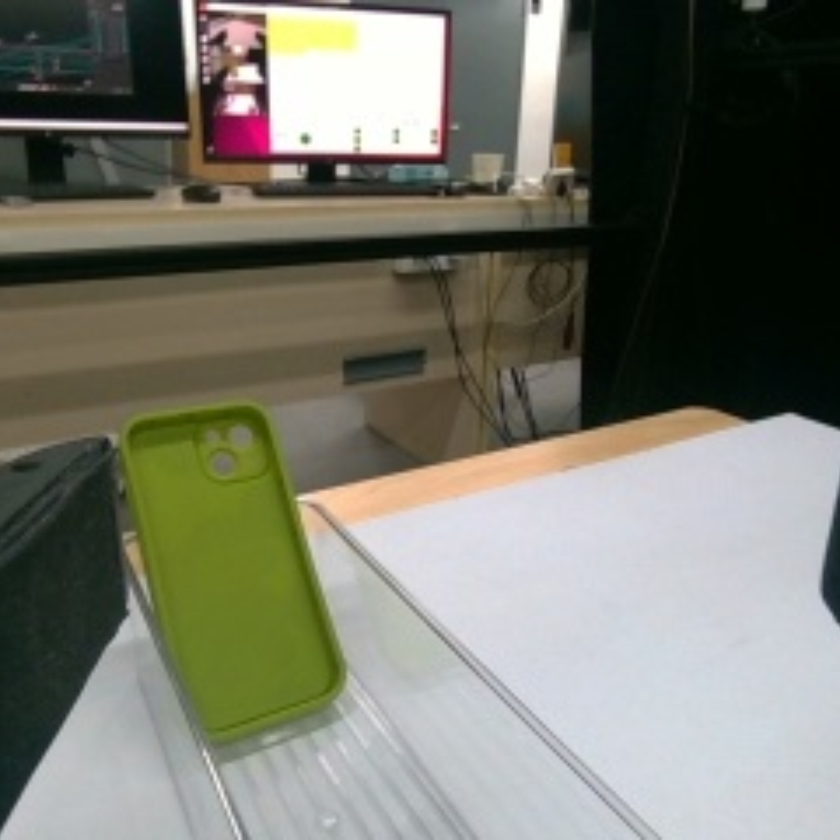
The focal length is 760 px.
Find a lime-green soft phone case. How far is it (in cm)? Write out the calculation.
Location: (225, 554)
Edge pixels: (182, 412), (275, 724)
Size in pixels = √((275 − 182)² + (724 − 412)²) = 326 px
True size ≈ 15.2 cm
Distance from the camera = focal length × true size / size in pixels = 760 × 15.2 / 326 = 35.4 cm
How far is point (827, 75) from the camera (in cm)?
137.2
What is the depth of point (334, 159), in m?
1.908
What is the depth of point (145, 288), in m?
1.442
